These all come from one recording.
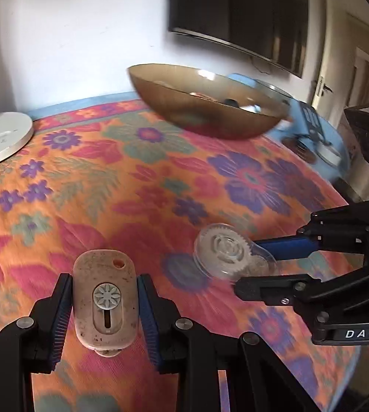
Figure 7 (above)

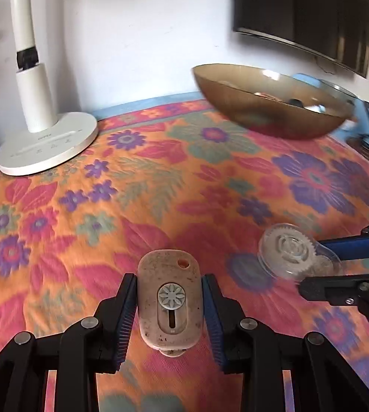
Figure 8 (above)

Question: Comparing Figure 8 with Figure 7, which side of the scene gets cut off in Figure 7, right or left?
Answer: Left.

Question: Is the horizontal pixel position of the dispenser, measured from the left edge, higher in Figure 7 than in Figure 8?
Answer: No.

